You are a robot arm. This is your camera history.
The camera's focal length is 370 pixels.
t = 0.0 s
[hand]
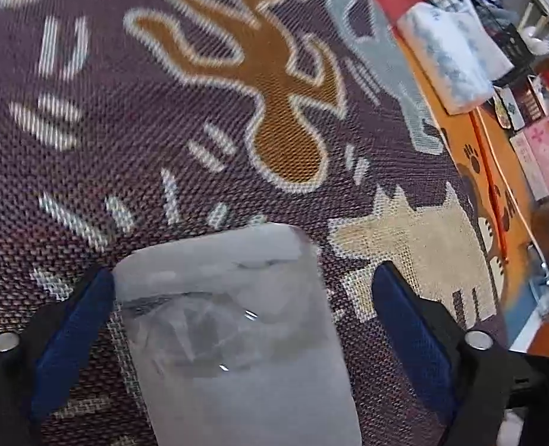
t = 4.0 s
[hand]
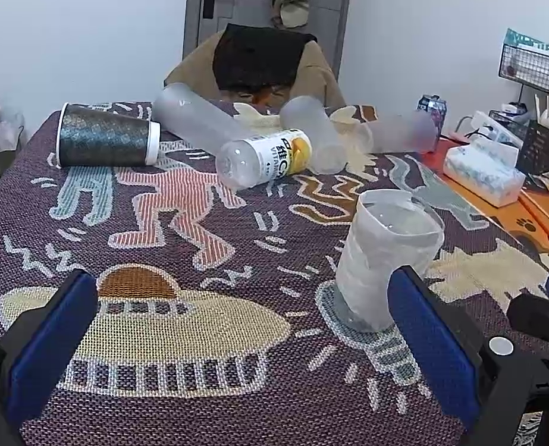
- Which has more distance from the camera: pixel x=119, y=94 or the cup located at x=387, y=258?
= pixel x=119, y=94
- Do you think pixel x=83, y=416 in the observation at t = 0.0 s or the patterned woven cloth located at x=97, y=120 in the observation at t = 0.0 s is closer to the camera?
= pixel x=83, y=416 in the observation at t = 0.0 s
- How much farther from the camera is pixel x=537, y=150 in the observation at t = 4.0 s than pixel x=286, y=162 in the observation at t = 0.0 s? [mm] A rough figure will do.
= 487
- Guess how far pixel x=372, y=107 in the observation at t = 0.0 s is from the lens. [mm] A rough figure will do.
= 278
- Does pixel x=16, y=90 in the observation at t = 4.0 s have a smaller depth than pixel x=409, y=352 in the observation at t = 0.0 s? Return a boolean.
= False
